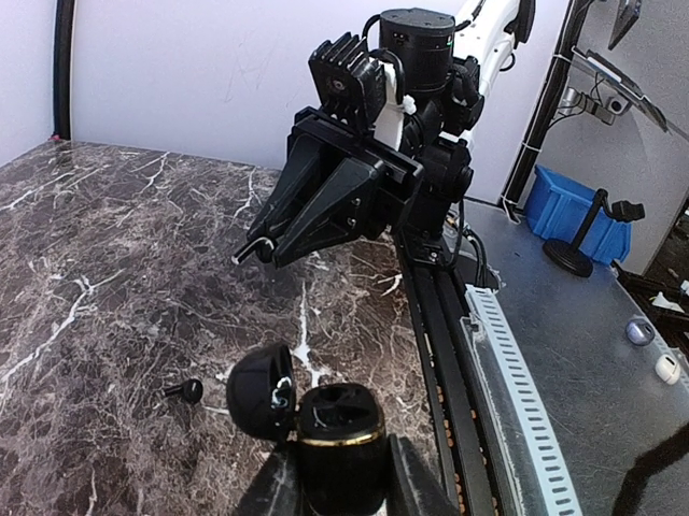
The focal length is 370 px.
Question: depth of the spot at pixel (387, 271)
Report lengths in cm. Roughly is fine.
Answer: 45 cm

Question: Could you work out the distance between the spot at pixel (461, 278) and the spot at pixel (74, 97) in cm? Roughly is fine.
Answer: 86 cm

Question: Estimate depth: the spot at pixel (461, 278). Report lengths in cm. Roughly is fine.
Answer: 47 cm

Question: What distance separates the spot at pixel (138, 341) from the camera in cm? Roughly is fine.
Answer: 28 cm

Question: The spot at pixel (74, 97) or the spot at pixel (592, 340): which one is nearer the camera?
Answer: the spot at pixel (592, 340)

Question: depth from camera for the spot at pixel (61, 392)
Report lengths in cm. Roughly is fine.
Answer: 21 cm

